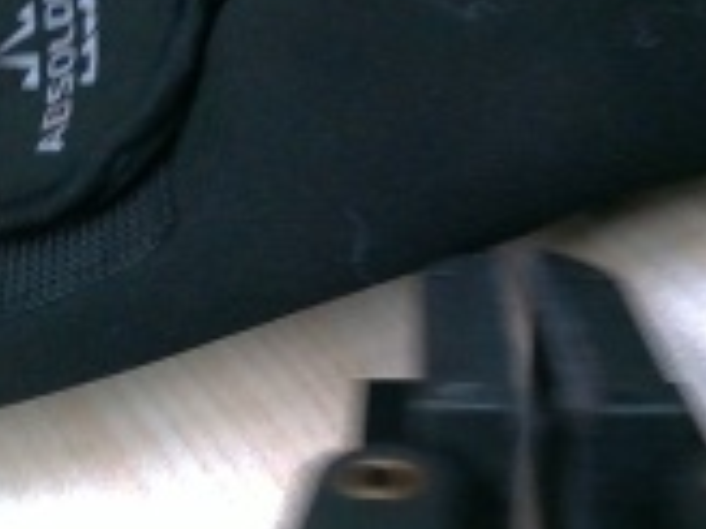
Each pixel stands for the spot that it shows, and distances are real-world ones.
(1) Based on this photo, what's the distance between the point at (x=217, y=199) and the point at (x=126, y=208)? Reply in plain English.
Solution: Measured in 3D, the distance from the point at (x=217, y=199) to the point at (x=126, y=208) is 1.0 centimetres.
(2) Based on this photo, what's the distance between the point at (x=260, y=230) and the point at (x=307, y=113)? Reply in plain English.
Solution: Measured in 3D, the distance from the point at (x=260, y=230) to the point at (x=307, y=113) is 1.3 centimetres.
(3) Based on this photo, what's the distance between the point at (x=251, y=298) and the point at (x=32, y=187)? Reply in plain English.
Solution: Measured in 3D, the distance from the point at (x=251, y=298) to the point at (x=32, y=187) is 2.9 centimetres.
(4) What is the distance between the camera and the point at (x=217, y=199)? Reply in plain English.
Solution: From the viewpoint of this photo, the point at (x=217, y=199) is 9.9 centimetres away.
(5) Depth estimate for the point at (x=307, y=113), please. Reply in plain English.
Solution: The point at (x=307, y=113) sits 10.0 centimetres from the camera.
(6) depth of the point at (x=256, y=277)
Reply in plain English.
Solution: The point at (x=256, y=277) is at a depth of 9.8 centimetres.
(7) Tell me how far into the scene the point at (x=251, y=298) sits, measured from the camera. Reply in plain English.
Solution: The distance from the camera to the point at (x=251, y=298) comes out to 9.8 centimetres.
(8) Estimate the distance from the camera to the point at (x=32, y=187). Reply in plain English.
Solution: In camera coordinates, the point at (x=32, y=187) has a depth of 10.6 centimetres.
